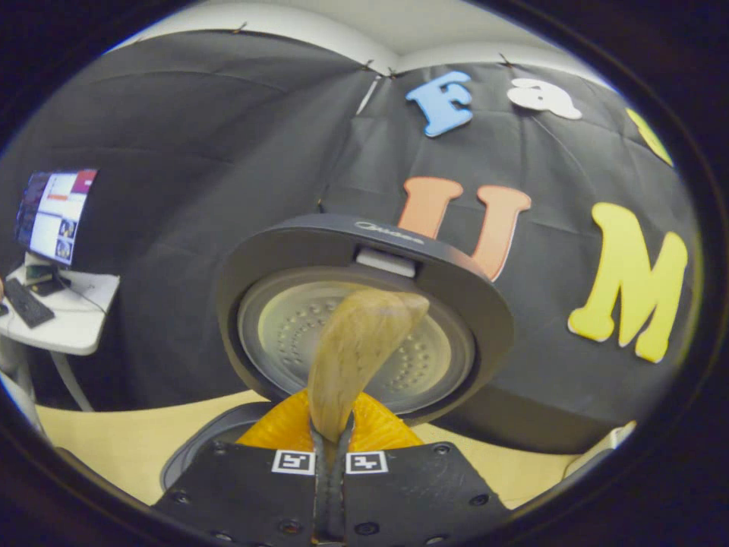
**Question:** Give the 3D distance separating the surface at column 225, row 198 and the wooden spoon seen at column 362, row 342.
**Answer:** Close to 83.0 cm.

**Question:** Tell me the distance between the camera and the surface at column 225, row 157.
**Answer:** 70.5 cm or so.

**Question:** What's the camera depth reading for the surface at column 160, row 331?
**Answer:** Estimated at 70.8 cm.

**Question:** What's the distance from my viewpoint to the surface at column 134, row 234?
**Answer:** Depth: 62.3 cm.

**Question:** What's the front-to-back distance from the surface at column 501, row 165 to the surface at column 177, row 245, relative to the camera?
**Answer:** Looks like 22.1 cm.

**Question:** How far off is the surface at column 266, row 364 from whoever took this picture?
**Answer:** Roughly 17.9 cm from the viewpoint.

**Question:** Tell which is farther away: the surface at column 225, row 198 or the wooden spoon seen at column 362, row 342.
**Answer:** The surface at column 225, row 198 is the more distant one.

